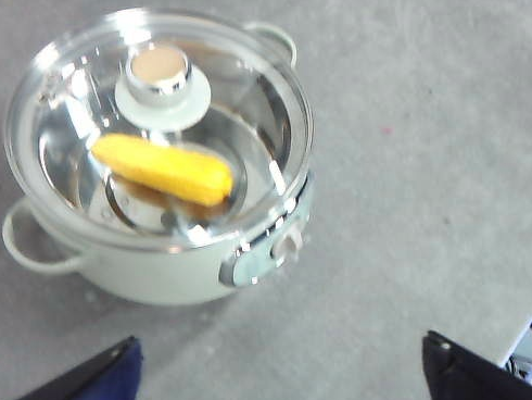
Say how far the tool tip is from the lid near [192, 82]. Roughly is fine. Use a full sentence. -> The gap between the jaw tips and the lid is about 29 centimeters.
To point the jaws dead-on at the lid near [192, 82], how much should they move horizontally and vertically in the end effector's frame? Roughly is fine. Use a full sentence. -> The in-plane displacement from the gripper axis to the lid near [192, 82] amounts to 7 centimeters to the left and 6 centimeters up.
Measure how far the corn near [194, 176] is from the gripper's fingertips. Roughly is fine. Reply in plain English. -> Straight-line range from the fingertips to the corn near [194, 176]: 32 centimeters.
